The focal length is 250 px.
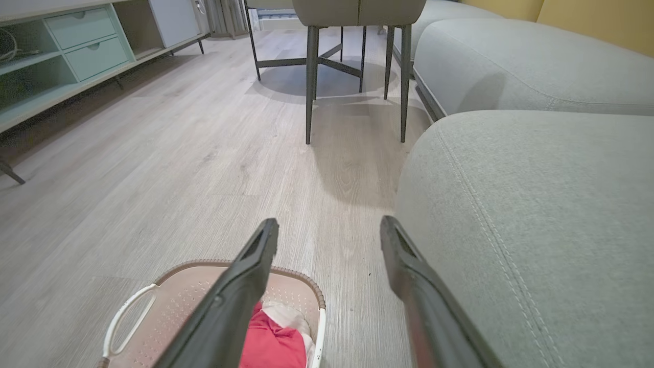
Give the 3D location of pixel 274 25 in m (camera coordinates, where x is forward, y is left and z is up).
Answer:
(2.807, 0.582, 1.769)

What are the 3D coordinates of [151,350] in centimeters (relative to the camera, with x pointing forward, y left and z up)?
(38.7, 27.8, -26.9)

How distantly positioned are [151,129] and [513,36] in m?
1.528

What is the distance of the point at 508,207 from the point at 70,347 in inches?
30.60

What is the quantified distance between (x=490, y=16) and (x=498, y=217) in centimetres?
174.8

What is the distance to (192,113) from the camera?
4.284ft

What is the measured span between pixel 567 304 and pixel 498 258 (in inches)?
2.24

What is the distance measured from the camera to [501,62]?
2.141ft

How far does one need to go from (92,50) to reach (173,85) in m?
0.467

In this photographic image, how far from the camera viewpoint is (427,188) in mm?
365

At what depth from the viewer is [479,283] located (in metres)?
0.231

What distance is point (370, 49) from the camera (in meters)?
2.041

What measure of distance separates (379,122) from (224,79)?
1.187m

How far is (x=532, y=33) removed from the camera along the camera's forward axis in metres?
0.806

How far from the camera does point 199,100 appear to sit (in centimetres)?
145.1

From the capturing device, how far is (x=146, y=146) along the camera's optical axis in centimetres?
106.7

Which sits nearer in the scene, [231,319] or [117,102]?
[231,319]

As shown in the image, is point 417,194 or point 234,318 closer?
point 234,318

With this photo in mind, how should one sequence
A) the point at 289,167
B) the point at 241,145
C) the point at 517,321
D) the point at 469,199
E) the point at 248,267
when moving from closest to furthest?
the point at 248,267 → the point at 517,321 → the point at 469,199 → the point at 289,167 → the point at 241,145

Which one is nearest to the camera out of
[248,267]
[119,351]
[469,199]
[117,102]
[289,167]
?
[248,267]

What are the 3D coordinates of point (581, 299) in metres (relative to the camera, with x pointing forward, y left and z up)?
(0.175, -0.188, -0.087)

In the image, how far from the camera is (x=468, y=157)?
32.5 cm

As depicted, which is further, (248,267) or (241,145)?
(241,145)
